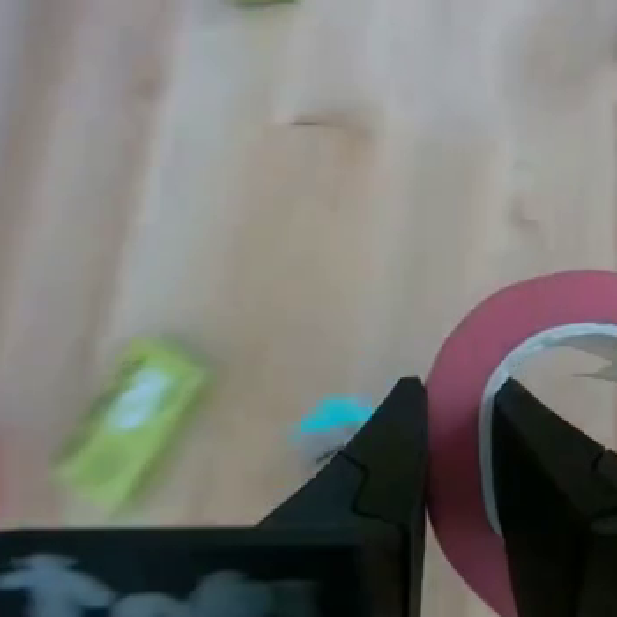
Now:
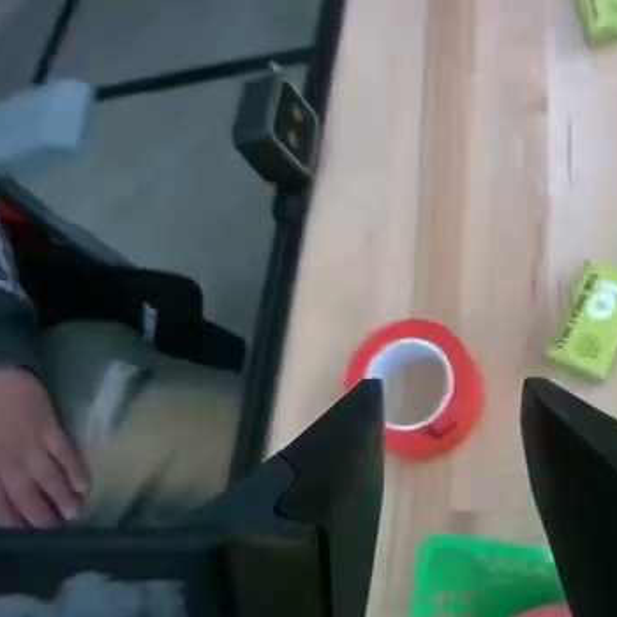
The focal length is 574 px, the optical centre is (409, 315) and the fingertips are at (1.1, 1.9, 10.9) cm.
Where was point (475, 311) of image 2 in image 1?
[1, 382]
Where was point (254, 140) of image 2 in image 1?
out of view
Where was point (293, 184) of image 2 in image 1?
out of view
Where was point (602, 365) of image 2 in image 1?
[114, 497]
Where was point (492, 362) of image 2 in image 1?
[3, 461]
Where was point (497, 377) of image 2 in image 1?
[4, 484]
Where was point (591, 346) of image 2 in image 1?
[106, 467]
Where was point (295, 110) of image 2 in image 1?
out of view
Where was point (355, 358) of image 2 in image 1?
out of view
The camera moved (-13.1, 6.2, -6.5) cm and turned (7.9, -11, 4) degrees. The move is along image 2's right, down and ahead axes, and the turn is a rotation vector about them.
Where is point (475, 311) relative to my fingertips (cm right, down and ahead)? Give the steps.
In image 1: (1, 382)
Lens distortion: small
Corrected for the turn = (1, 382) rotated by (-7.9, 11, -4) degrees = (148, 475)
Shift in x = 148 − 475 = -327 px
Pixels from centre = 148 − 409 = -261 px
Depth = (focal length × move right − pixels from centre × move ahead) / shift = (574 × (-13.1) − (-261) × (-6.5)) / (-327) = (-7519.4 − 1696.5) / (-327) = -9215.9 / (-327) = 28.2 cm
Right of the camera = (x − centre x) × depth / focal length = (475 − 409) × 28.2 / 574 = 3.2 cm
Down from the camera = (y − centre y) × depth / focal length = (311 − 315) × 28.2 / 574 = -0.2 cm
From the fingertips = (right, down, depth) − fingertips = (3.2, -0.2, 28.2) − (1.1, 1.9, 10.9) = (2.1, -2.1, 17.3) cm
Would closing now pinch that exact spot? no
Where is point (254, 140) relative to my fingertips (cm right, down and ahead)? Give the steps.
In image 1: out of view, so can't triangulate
Depth by eye ≈ 30.0 cm
Right of the camera = (x − centre x) × depth / focal length = (254 − 409) × 30.0 / 574 = -8.1 cm
Down from the camera = (y − centre y) × depth / focal length = (140 − 315) × 30.0 / 574 = -9.1 cm
From the fingertips = (right, down, depth) − fingertips = (-8.1, -9.1, 30.0) − (1.1, 1.9, 10.9) = (-9.2, -11.0, 19.1) cm
Would closing now pinch that exact spot? no
